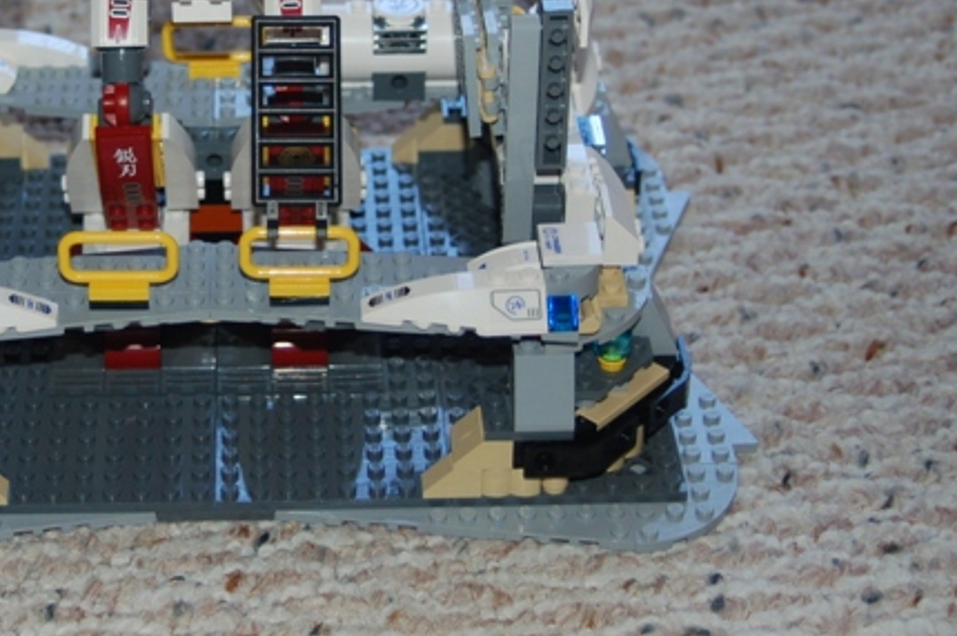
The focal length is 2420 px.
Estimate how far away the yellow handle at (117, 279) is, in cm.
64.3
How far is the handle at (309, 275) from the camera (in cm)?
64.3
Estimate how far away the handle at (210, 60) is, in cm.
74.0
